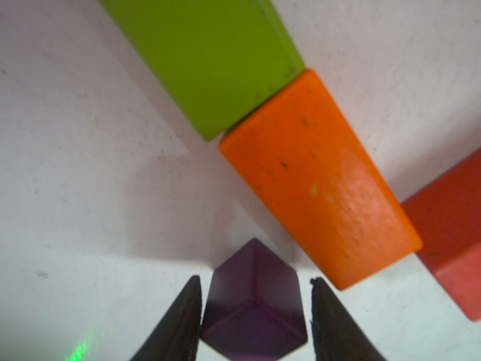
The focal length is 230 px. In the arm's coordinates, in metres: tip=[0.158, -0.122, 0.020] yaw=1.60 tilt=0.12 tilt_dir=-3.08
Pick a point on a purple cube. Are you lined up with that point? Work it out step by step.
Purple cube: pixel (253, 313)
Spot straight below the gripper: (253, 289)
Offset right in the picture ~ 0.000 m
Offset up in the picture ~ 0.007 m, after correcting for the viewing angle (in raw pixels, the point is below the landing spot)
Picture right, in the arm's axes = (cos(yaw), sin(yaw)) = (cos(1.60), sin(1.60)) = (-0.029, 1.000)
Picture up, in the arm's axes = (-sin(yaw), cos(yaw)) = (-1.000, -0.029)
Move = offset right * picture right + offset up * picture up = 0.000 * (-0.029, 1.000) + 0.007 * (-1.000, -0.029) = (-0.007, 0.000) m
Goal = tip + move = (0.158, -0.122) + (-0.007, 0.000) = (0.151, -0.122) m
Length of the move = sqrt((-0.007)**2 + 0.000**2) = 0.007 m
Lined up (within 0.02 m)? 0.007 < 0.02, so yes
